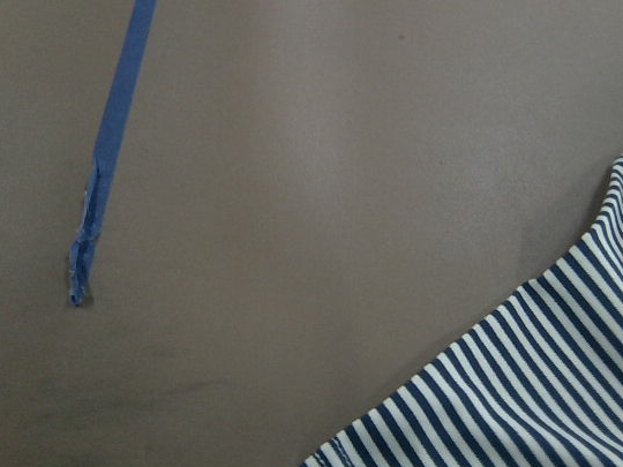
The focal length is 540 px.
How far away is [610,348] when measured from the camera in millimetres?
192

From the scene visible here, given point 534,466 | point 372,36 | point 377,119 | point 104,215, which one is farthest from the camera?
point 372,36

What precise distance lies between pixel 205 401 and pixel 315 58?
155 mm

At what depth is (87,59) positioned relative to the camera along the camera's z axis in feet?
0.77

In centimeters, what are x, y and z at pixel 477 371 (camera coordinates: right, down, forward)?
(5.8, 4.8, 18.7)

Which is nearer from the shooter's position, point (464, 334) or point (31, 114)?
point (464, 334)

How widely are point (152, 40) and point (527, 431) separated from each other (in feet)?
0.72

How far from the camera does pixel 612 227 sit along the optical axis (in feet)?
0.69

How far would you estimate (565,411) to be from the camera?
183 mm

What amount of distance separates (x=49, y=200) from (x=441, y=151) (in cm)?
15.8

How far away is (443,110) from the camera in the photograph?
0.24 meters

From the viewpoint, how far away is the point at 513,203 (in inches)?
8.64

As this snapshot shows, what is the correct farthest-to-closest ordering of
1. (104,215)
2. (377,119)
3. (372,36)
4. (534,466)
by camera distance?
(372,36), (377,119), (104,215), (534,466)

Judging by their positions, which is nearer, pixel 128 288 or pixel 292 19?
pixel 128 288

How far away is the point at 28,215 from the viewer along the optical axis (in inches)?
7.93

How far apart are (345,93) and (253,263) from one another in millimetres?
90

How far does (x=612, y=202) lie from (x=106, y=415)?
201mm

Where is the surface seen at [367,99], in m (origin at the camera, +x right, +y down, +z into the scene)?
(0.025, -0.059, 0.237)

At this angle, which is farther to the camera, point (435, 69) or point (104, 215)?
point (435, 69)

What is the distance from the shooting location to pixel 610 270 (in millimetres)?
197

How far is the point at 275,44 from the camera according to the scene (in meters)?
0.25

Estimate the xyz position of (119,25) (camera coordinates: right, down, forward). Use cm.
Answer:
(-8.7, -9.5, 24.5)

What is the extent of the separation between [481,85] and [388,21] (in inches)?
2.19
